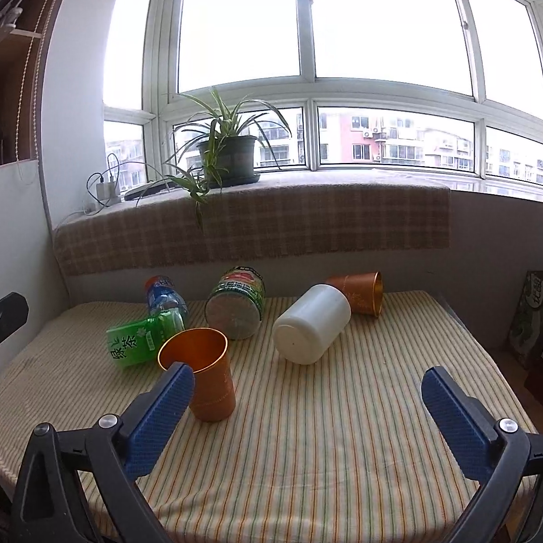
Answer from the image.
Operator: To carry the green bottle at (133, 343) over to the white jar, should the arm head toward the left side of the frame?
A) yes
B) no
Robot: B
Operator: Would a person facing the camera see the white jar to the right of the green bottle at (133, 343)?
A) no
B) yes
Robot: A
